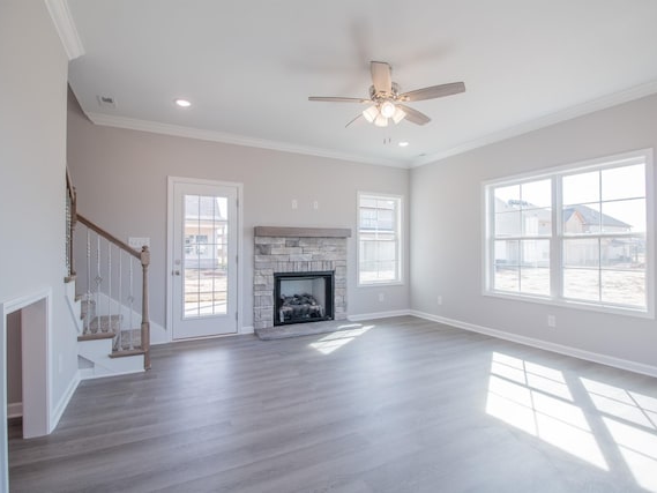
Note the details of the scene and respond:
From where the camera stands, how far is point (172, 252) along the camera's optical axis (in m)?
4.72

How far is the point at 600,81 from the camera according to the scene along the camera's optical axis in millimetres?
3306

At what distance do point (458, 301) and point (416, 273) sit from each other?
107 cm

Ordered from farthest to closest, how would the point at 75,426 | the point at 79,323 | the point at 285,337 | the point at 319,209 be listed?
the point at 319,209 > the point at 285,337 > the point at 79,323 > the point at 75,426

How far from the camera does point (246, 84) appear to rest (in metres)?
3.48

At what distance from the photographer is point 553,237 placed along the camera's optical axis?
169 inches

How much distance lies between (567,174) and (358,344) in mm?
3311

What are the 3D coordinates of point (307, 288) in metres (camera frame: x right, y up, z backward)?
(-0.35, -0.71, -5.99)

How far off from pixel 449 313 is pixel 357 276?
1.64 meters

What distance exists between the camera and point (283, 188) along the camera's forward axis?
216 inches

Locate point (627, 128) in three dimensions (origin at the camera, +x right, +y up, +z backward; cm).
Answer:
(312, 123, -357)

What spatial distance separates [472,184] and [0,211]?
526cm

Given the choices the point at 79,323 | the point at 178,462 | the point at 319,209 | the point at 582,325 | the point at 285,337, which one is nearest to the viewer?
the point at 178,462

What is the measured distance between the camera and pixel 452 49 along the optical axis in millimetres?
2821

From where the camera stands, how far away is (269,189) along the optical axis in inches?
211

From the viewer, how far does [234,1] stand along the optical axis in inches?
92.0

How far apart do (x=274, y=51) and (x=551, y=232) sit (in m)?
3.83

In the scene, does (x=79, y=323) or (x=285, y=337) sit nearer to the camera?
(x=79, y=323)

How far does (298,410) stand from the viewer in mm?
2758

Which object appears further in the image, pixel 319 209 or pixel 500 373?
pixel 319 209

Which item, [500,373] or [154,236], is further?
[154,236]

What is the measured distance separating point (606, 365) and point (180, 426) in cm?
422

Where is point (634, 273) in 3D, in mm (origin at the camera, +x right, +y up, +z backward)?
(3213, -278, -3585)
